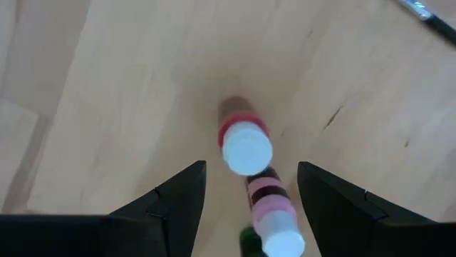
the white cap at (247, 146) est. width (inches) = 1.0
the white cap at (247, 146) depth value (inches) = 5.0
